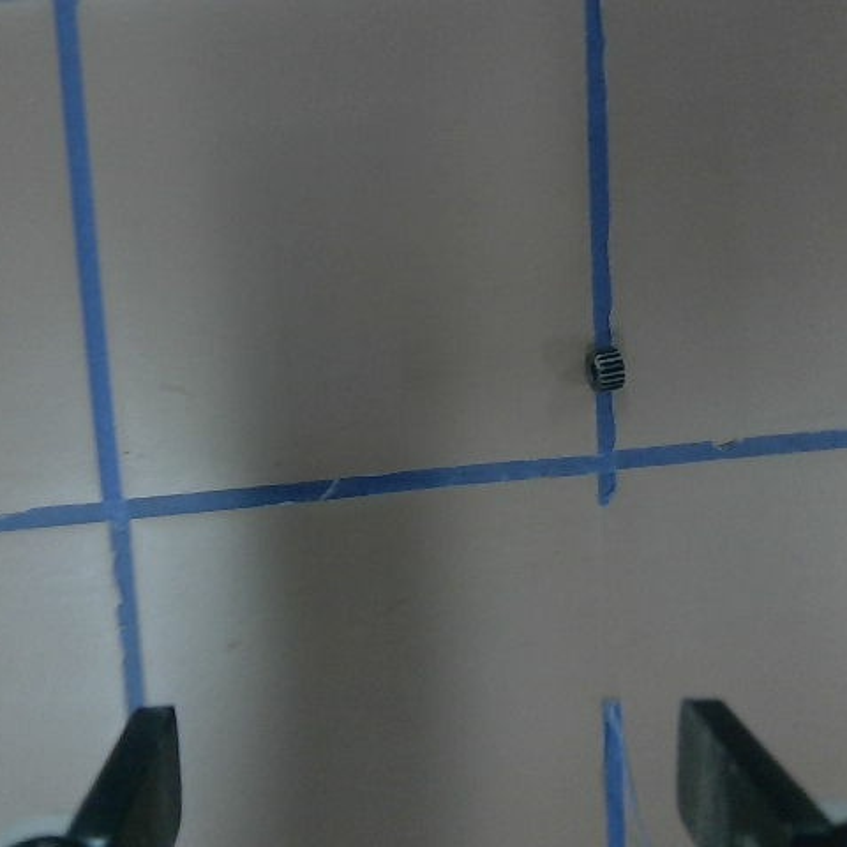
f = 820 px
1. distance from fingertips to the bearing gear at [604, 367]?
27.5 cm.
